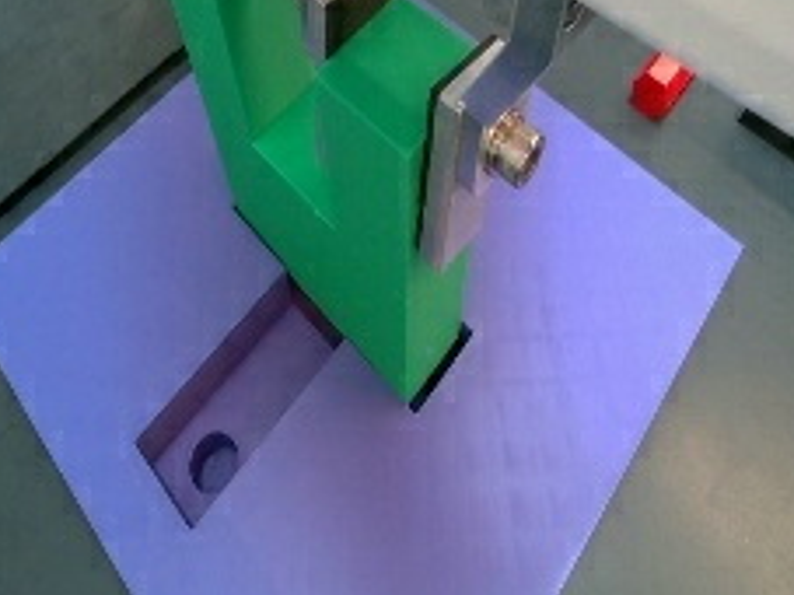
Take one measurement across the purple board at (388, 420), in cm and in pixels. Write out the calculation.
True size: about 24.0 cm
Endpoints: (27, 225), (594, 531)
Size in the image = sqrt((594 - 27)^2 + (531 - 225)^2) = 644 px
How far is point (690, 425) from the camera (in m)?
0.247
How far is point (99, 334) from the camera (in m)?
0.213
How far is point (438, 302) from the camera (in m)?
0.181
